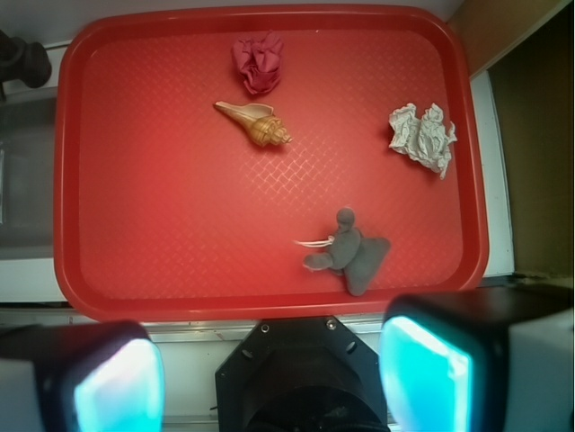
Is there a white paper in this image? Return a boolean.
True

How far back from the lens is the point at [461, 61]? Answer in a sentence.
The distance from the camera to the point at [461, 61] comes out to 28.9 centimetres.

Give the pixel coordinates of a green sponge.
I can't tell, because I don't see any green sponge.

